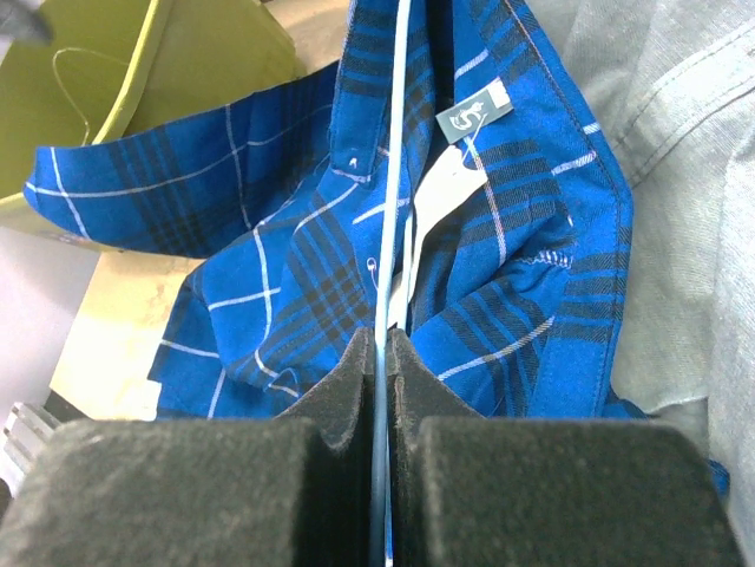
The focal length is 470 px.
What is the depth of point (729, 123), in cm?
18.7
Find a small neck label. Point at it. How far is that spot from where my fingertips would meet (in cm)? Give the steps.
Where the fingertips would meet: pixel (381, 339), depth ≈ 15.0 cm
Small neck label: pixel (474, 116), depth ≈ 21.8 cm
Forward = object depth - fingertip depth = 21.8 - 15.0 = 6.8 cm
Right of the fingertips ≈ 4.3 cm
Down from the fingertips ≈ -9.8 cm
Straight-line distance = √(forward² + right² + down²) = √(6.8² + 4.3² + (-9.8)²) = 12.7 cm
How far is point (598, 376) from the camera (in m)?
0.18
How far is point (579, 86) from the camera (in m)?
0.26
